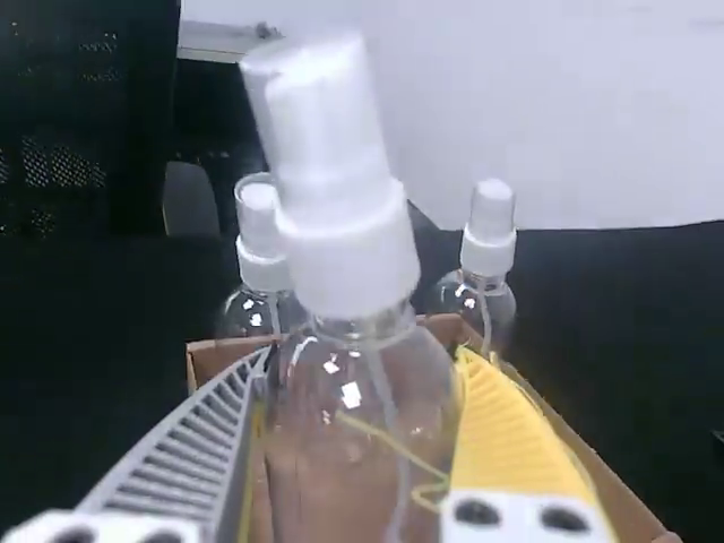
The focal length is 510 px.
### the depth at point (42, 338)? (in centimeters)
31.9 cm

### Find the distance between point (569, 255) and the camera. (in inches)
21.2 in

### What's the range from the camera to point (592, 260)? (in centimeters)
53.2 cm

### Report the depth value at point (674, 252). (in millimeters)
570 mm

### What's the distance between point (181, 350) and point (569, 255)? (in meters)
0.402 m

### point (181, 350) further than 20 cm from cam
Yes

